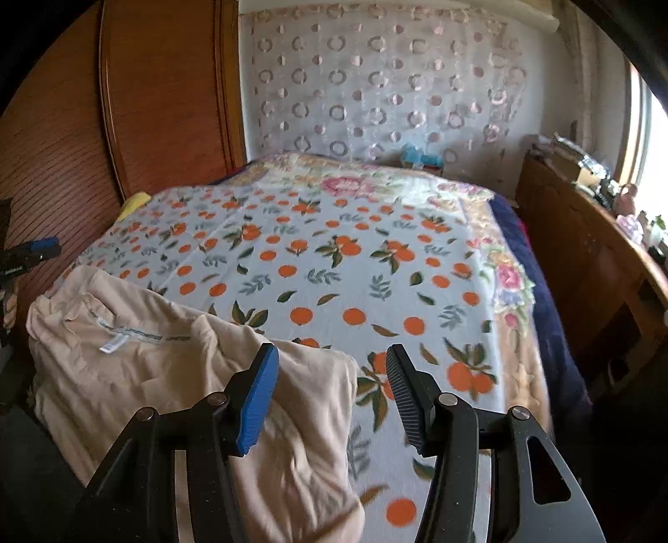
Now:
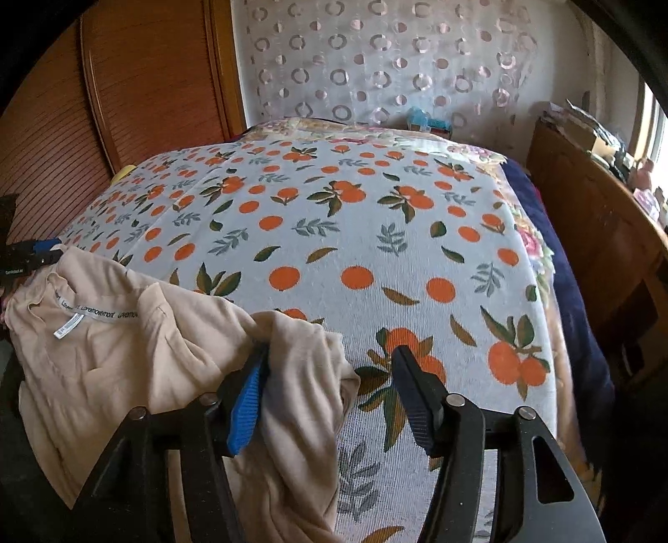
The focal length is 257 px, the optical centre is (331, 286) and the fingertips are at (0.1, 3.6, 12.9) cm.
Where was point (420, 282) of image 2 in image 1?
[399, 320]
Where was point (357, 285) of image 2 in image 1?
[354, 322]
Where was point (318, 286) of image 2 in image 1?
[326, 322]
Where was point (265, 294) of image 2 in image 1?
[288, 327]
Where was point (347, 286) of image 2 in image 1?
[347, 323]
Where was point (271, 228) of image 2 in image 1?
[288, 276]
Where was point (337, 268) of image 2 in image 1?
[340, 309]
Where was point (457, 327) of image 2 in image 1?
[425, 352]
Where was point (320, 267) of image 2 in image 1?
[327, 308]
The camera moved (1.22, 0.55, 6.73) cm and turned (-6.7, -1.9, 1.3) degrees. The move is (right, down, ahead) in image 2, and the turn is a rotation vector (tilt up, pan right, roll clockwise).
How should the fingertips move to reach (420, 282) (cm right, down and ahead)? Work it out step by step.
In image 1: (399, 320)
Lens distortion: small
Corrected for the turn = (399, 320) rotated by (6.7, 1.9, -1.3) degrees = (408, 288)
Disparity in x = 408 − 420 = -12 px
Pixels from centre = 408 − 331 = 77 px
Depth = (focal length × move right − pixels from centre × move ahead) ÷ disparity = (257 × 1.22 − 77 × 6.73) ÷ (-12) = (313.54 − 518.21) ÷ (-12) = -204.67 ÷ (-12) = 17.1 cm
Right of the camera ≈ 6.2 cm
Down from the camera ≈ -0.3 cm
From the fingertips = (right, down, depth) − fingertips = (6.2, -0.3, 17.1) − (0.1, 3.6, 12.9) = (6.1, -3.9, 4.2) cm
Between the fingers? no
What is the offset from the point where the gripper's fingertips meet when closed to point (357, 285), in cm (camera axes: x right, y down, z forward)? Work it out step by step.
In image 1: (354, 322)
Lens distortion: small
Corrected for the turn = (354, 322) rotated by (6.7, 1.9, -1.3) degrees = (363, 291)
Disparity in x = 363 − 357 = 6 px, too small to triangulate
Depth ≈ 16.5 cm
Right of the camera = (x − centre x) × depth ÷ focal length = (357 − 331) × 16.5 ÷ 257 = 1.7 cm
Down from the camera = (y − centre y) × depth ÷ focal length = (285 − 286) × 16.5 ÷ 257 = -0.1 cm
From the fingertips = (right, down, depth) − fingertips = (1.7, -0.1, 16.5) − (0.1, 3.6, 12.9) = (1.6, -3.7, 3.6) cm
Between the fingers? no
